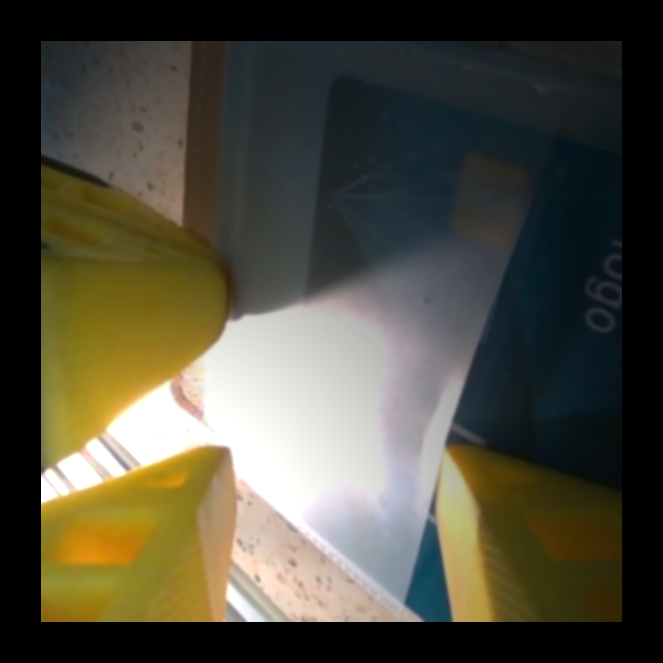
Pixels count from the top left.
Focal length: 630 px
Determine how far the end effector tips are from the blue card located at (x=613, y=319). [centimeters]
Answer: 5 centimetres.
